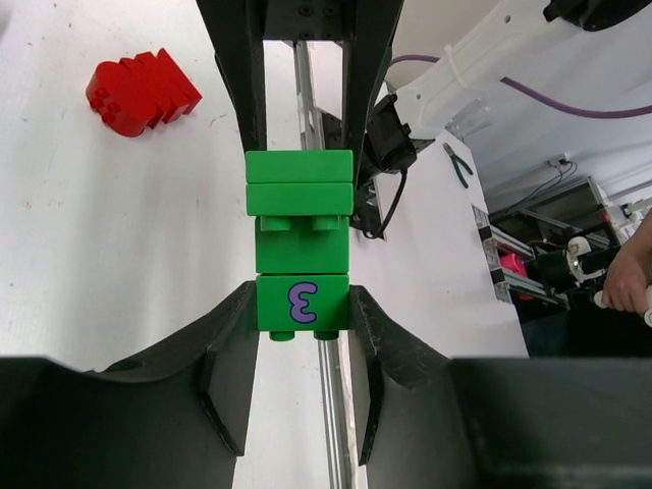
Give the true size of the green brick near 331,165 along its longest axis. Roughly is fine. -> From one end to the other, the green brick near 331,165 is roughly 3 centimeters.
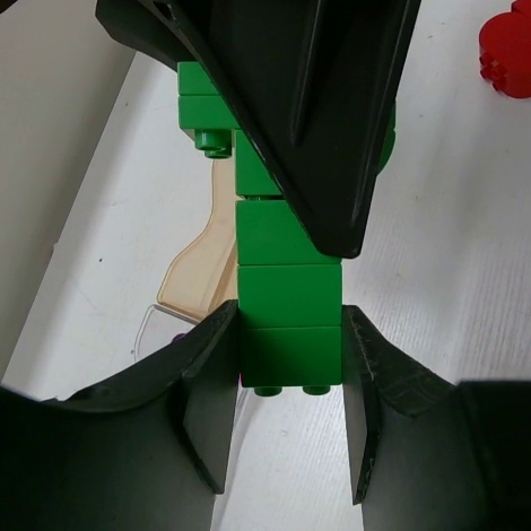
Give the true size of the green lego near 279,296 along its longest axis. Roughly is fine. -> From one end to the other, the green lego near 279,296 is roughly 3 centimeters.
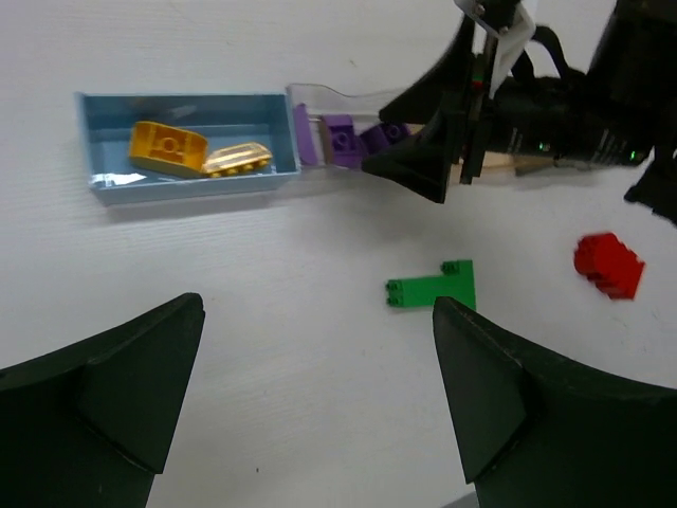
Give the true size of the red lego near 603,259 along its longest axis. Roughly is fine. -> From one end to the other, the red lego near 603,259 is roughly 10 centimeters.
